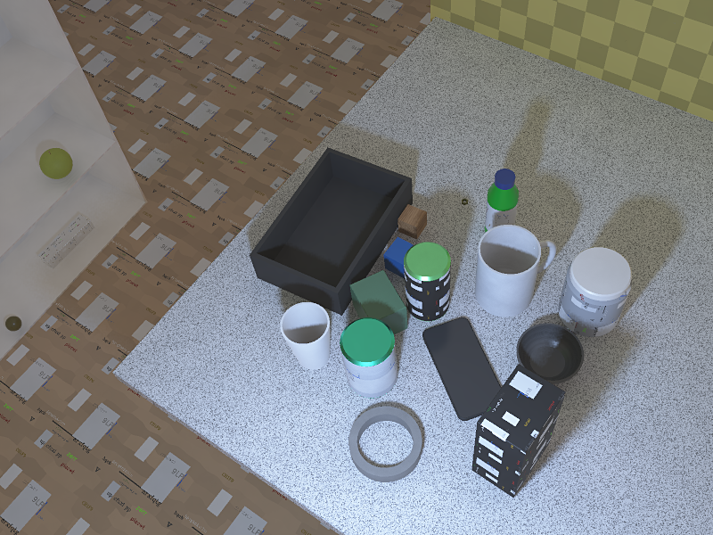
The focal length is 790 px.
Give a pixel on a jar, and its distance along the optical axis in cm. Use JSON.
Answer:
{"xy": [594, 292], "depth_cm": 106.7}

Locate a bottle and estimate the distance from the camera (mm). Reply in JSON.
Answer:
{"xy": [502, 200], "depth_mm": 1183}

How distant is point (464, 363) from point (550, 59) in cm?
65.2

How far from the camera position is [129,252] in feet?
7.657

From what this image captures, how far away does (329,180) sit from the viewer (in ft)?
4.442

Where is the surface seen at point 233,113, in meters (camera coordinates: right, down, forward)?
(-0.406, -0.505, 2.610)

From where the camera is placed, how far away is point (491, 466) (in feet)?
3.300

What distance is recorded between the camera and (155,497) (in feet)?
6.307

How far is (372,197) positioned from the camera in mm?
1330

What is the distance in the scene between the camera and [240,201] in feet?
7.892

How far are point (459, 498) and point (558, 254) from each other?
1.375ft

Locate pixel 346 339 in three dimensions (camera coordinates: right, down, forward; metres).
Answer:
(-0.014, 0.096, 1.066)

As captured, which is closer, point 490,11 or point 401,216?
point 401,216

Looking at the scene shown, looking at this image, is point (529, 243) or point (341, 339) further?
point (529, 243)

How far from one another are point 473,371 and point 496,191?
0.880 ft

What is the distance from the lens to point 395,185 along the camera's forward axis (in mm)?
1290

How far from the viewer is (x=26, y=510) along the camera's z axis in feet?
6.340

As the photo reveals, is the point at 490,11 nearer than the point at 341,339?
No

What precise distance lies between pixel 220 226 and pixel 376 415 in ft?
4.506

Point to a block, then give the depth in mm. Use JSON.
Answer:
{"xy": [380, 301], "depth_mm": 1146}
